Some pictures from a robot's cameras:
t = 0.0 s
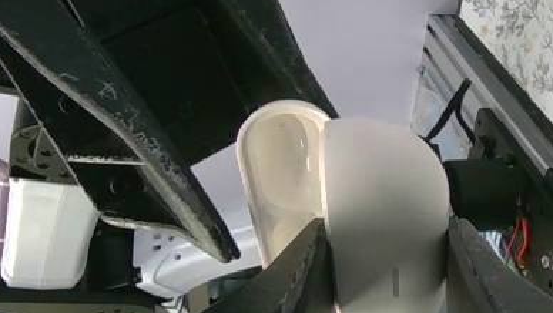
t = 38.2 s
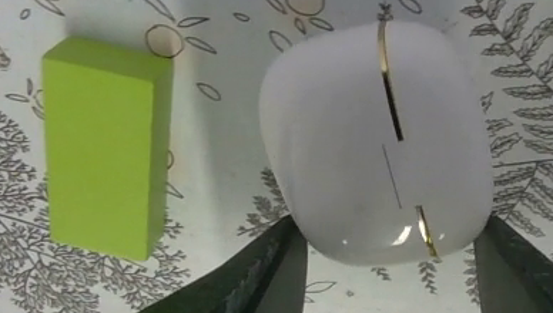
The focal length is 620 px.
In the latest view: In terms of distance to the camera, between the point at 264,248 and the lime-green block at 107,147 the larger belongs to the lime-green block at 107,147.
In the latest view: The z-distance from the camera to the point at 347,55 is 5 inches.
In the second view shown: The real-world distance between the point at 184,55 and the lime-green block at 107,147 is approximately 1 inch.
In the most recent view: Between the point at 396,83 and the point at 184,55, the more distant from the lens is the point at 184,55.
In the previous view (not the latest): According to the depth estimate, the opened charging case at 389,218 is 5 inches from the camera.
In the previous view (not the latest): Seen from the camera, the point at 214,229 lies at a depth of 6 inches.
